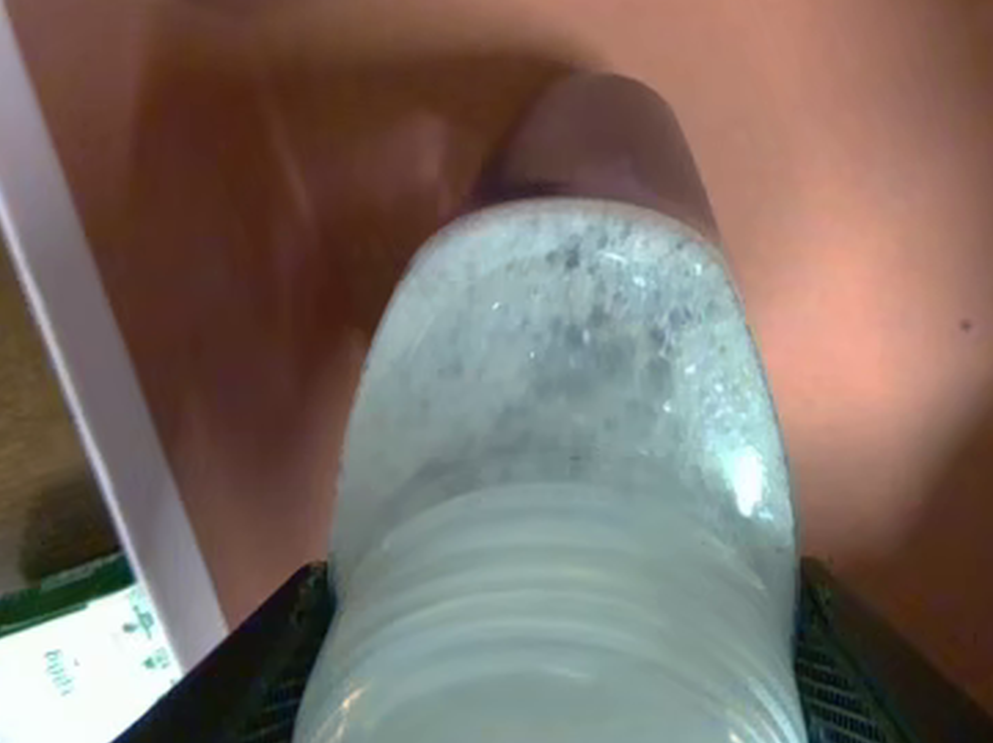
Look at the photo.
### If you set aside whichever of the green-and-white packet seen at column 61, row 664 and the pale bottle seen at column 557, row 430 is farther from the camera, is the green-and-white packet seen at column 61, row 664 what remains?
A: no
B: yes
A

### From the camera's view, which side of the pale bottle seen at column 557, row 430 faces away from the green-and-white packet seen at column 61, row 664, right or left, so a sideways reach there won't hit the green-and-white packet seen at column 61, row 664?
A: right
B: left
A

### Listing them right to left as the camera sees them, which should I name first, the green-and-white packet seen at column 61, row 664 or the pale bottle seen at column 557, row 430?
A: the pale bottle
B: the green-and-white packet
A

